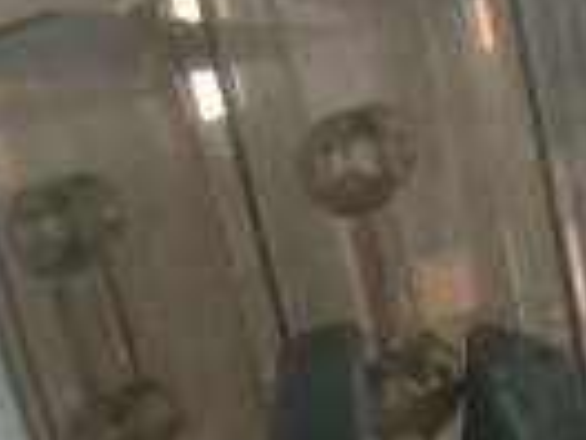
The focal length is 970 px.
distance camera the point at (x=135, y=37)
9.8cm.
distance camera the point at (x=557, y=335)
8.8cm.
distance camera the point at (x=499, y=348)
8.9cm.
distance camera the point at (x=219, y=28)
9.6cm.
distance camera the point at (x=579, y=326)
8.5cm.
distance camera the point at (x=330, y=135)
9.5cm.
